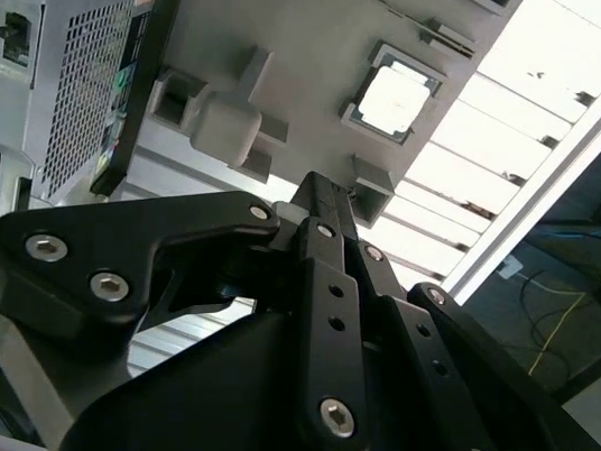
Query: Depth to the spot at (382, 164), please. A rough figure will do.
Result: 37 centimetres
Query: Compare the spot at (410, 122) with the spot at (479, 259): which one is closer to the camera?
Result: the spot at (410, 122)
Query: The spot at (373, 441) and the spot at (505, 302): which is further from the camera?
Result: the spot at (505, 302)
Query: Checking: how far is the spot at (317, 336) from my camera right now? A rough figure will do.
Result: 8 centimetres
